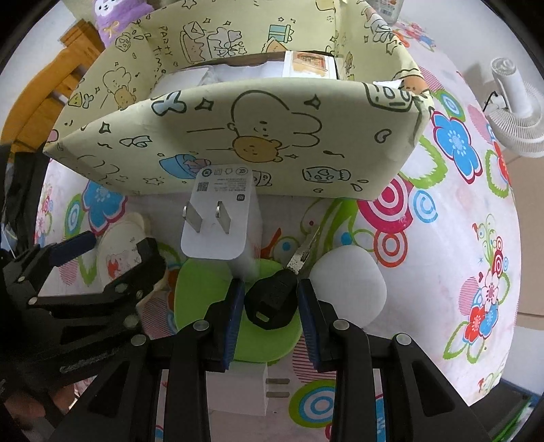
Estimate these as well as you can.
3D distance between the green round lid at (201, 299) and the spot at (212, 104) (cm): 12
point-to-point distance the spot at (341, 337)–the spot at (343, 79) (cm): 16
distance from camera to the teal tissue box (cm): no teal tissue box in view
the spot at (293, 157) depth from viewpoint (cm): 8
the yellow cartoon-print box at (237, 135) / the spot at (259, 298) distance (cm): 9
